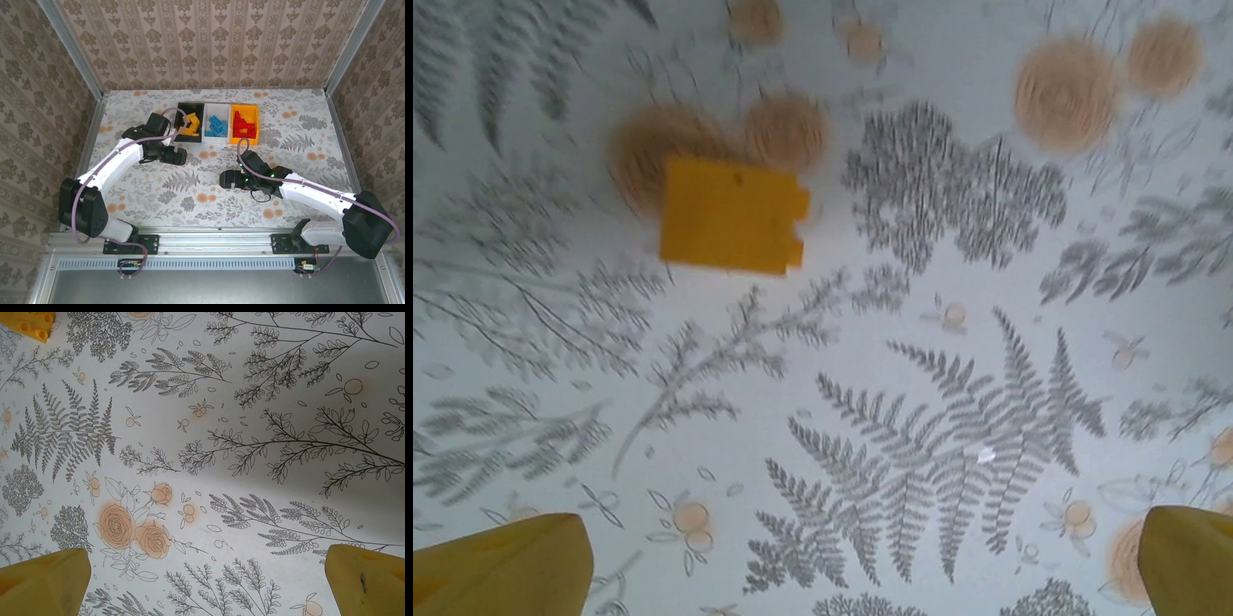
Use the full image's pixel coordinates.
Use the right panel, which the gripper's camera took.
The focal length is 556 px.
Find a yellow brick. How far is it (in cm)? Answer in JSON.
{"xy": [732, 217], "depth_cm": 16.6}
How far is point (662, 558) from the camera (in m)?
0.209
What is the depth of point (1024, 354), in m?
0.217
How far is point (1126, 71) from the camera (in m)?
0.208
